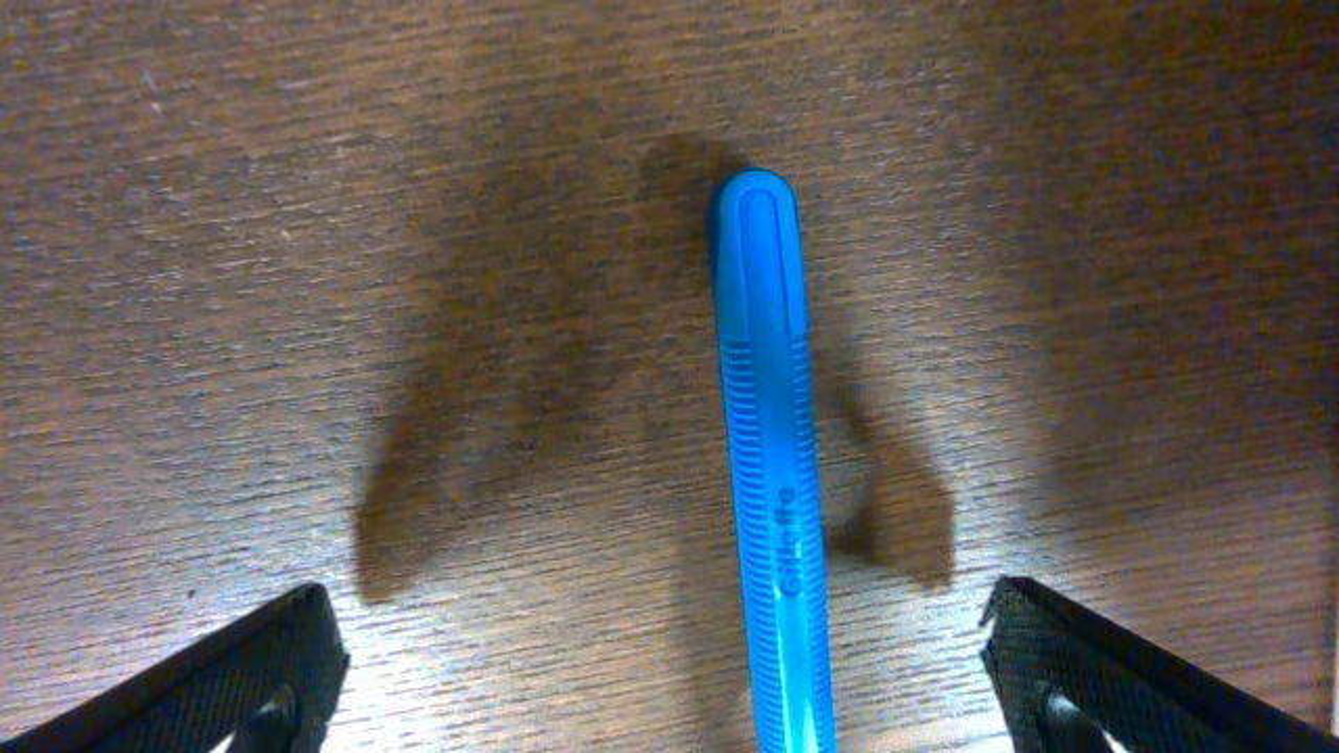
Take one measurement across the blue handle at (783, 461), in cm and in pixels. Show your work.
Real size ≈ 1.1 cm
Edges: (731, 465), (816, 459)
Size in pixels = √((816 − 731)² + (465 − 459)²) = 85 px
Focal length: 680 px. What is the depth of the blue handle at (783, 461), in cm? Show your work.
Depth = focal length × real size / size in pixels = 680 × 1.1 / 85 = 8.8 cm
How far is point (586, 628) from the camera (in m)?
0.106
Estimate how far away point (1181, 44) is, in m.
0.085
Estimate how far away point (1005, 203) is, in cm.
9.0
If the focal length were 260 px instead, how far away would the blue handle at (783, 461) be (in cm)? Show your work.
Depth = focal length × real size / size in pixels = 260 × 1.1 / 85 = 3.4 cm
